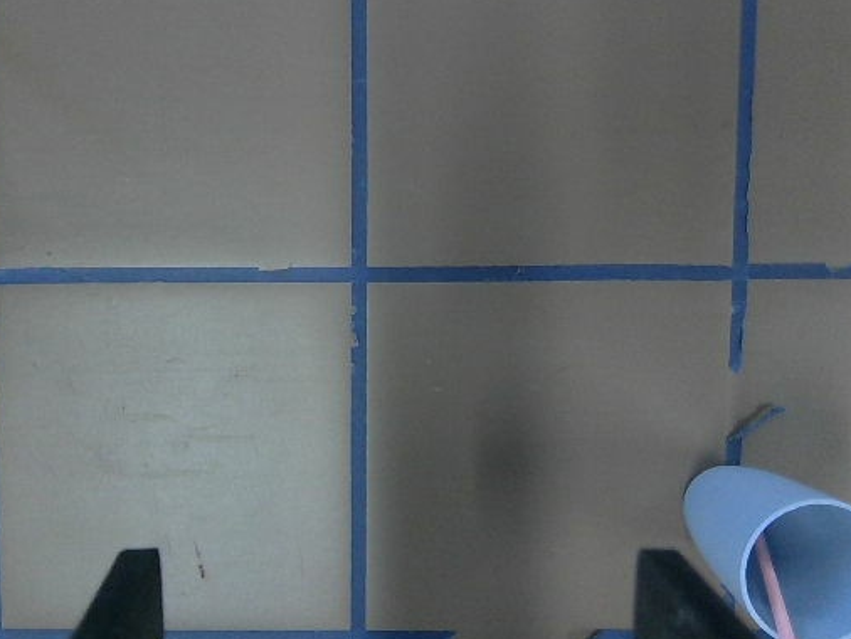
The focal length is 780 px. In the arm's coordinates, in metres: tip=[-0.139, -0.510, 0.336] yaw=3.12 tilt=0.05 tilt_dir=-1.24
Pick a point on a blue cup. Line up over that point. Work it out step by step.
Blue cup: at (734, 503)
Spot straight below the gripper: (361, 346)
Error right in the picture: about 0.216 m
Error up in the picture: about -0.087 m
Picture right, in the arm's axes = (cos(yaw), sin(yaw)) = (cos(3.12), sin(3.12)) = (-1.000, 0.022)
Picture up, in the arm's axes = (-sin(yaw), cos(yaw)) = (-0.022, -1.000)
Move = error right * picture right + error up * picture up = 0.216 * (-1.000, 0.022) + (-0.087) * (-0.022, -1.000) = (-0.214, 0.092) m
Goal = tip + move = (-0.139, -0.510) + (-0.214, 0.092) = (-0.353, -0.418) m
Length of the move = sqrt((-0.214)^2 + 0.092^2) = 0.233 m
Already lined up (within 0.02 m)? 0.233 >= 0.02, so no
